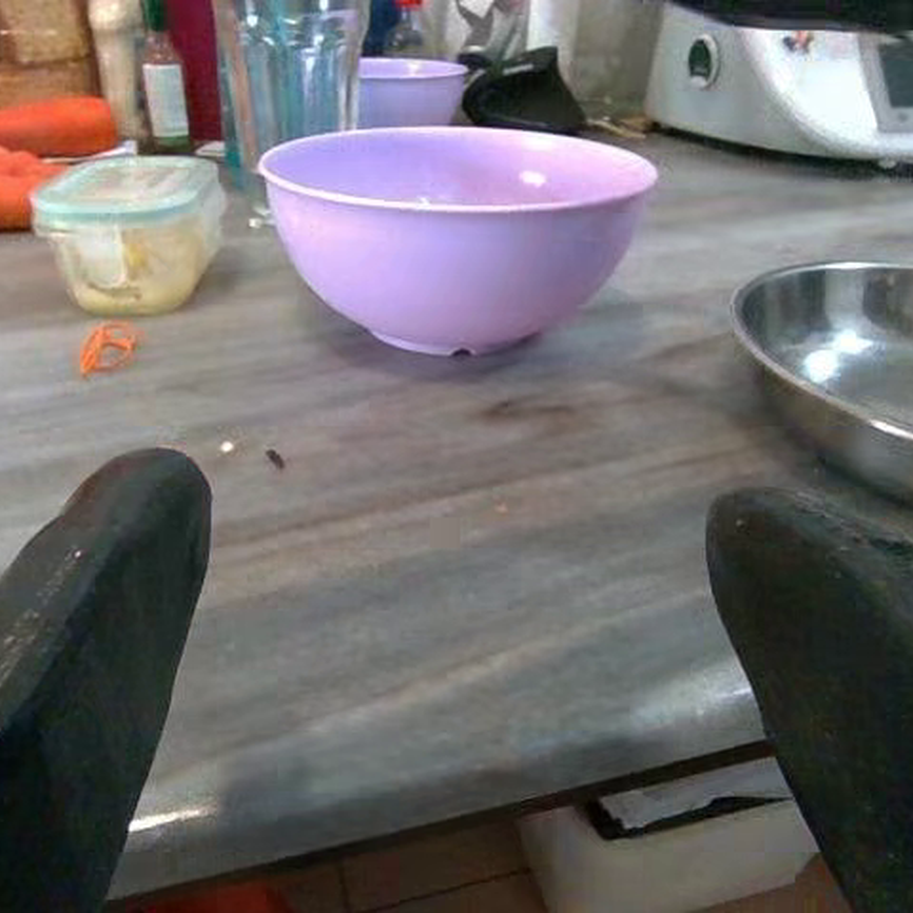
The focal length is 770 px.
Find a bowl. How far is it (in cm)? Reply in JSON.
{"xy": [457, 231], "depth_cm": 22.1}
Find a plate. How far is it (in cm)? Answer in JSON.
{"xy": [874, 373], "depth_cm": 25.7}
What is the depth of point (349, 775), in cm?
13.9
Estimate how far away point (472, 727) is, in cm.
14.7
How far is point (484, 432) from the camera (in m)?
0.235
